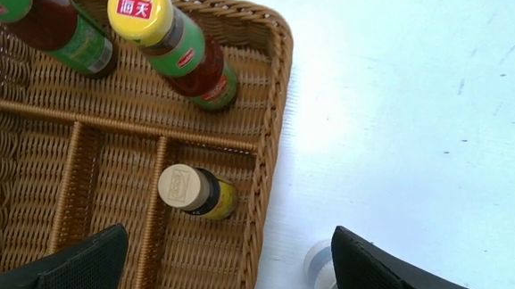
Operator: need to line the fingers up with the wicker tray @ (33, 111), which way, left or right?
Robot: Left!
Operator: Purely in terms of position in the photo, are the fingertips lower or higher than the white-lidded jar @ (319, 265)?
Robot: In the photo, the fingertips appear higher than the white-lidded jar @ (319, 265).
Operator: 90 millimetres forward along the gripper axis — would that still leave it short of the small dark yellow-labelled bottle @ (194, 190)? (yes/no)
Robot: No.
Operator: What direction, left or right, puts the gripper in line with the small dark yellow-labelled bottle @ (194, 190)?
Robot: It's left for the small dark yellow-labelled bottle @ (194, 190).
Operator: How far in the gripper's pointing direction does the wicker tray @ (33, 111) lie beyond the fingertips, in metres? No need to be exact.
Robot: About 0.18 metres along the axis.
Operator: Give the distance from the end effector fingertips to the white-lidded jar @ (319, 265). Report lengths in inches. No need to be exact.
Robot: roughly 7 inches
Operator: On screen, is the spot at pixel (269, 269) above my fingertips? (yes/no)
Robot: No.
